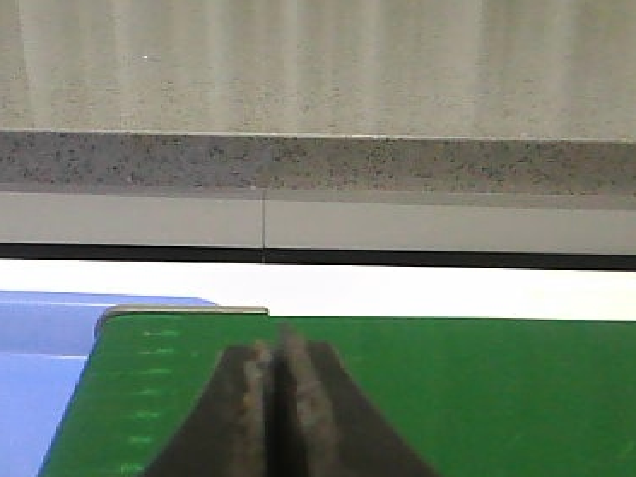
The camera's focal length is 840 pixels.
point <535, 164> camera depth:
56 centimeters
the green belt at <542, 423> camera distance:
32 centimeters
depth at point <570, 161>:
56 centimeters
